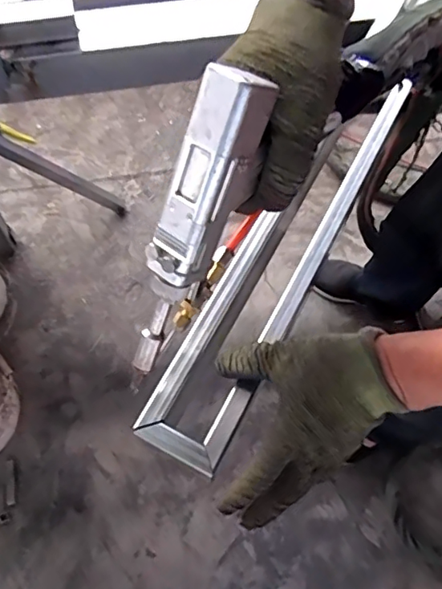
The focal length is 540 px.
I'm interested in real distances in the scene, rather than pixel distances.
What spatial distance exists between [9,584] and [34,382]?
0.447 m

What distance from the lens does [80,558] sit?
1152 millimetres

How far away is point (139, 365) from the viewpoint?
0.406m

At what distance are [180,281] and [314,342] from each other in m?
0.136

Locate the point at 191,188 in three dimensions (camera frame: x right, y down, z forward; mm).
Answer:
(-18, -66, 333)

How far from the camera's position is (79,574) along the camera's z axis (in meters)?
1.139

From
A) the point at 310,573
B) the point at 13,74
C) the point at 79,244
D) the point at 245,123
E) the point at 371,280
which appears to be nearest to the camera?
the point at 245,123

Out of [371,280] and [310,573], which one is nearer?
[310,573]

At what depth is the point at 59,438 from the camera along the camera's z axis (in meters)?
1.253

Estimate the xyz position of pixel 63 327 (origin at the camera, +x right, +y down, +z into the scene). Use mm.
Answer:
(-400, 85, 1352)

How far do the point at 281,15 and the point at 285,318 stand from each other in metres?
0.258

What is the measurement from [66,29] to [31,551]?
3.381ft

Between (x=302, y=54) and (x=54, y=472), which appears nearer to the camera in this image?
(x=302, y=54)

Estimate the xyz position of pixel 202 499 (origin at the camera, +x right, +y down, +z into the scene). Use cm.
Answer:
(-4.2, 46.6, 120.2)

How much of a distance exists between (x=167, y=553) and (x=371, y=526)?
0.465 m

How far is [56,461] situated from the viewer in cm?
123.6

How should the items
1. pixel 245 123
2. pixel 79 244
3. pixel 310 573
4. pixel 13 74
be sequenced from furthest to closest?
pixel 79 244
pixel 310 573
pixel 13 74
pixel 245 123

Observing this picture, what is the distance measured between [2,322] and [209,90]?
47.24 inches

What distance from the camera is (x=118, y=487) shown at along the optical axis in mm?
1220

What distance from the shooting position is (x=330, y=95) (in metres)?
0.345

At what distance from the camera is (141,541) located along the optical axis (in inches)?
46.24

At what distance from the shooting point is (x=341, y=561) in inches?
46.58
